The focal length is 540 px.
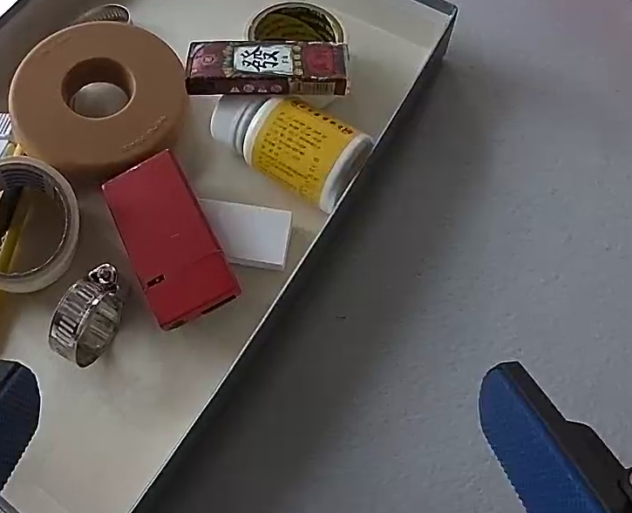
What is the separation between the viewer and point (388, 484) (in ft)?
0.626

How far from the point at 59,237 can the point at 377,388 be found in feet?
0.485

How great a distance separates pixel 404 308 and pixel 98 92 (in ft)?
0.592

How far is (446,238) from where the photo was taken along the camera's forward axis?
228mm

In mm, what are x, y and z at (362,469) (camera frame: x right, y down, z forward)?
(19, 81, 193)

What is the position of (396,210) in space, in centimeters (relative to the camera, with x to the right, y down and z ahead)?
(3.5, -2.0, 23.2)

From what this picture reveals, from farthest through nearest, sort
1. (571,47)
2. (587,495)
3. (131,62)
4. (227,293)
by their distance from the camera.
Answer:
(571,47), (131,62), (227,293), (587,495)

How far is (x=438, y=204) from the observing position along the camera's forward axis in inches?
9.21

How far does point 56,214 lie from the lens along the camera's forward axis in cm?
21.8

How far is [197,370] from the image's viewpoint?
20.1 centimetres

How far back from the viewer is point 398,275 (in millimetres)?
221

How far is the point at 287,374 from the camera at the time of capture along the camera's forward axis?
8.09 inches

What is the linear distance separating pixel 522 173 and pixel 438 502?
151mm

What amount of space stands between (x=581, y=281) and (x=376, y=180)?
0.346ft

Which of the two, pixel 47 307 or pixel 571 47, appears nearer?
pixel 47 307

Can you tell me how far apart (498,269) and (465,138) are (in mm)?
66

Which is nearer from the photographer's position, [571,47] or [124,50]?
[124,50]

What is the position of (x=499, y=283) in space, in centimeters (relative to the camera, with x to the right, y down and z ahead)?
(7.8, 1.2, 22.1)

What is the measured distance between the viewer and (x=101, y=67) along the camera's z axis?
0.222 meters

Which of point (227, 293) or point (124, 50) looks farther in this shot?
point (124, 50)

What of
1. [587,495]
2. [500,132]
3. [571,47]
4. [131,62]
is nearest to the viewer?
[587,495]

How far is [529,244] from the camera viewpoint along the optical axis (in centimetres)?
22.8

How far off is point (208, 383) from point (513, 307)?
129 millimetres
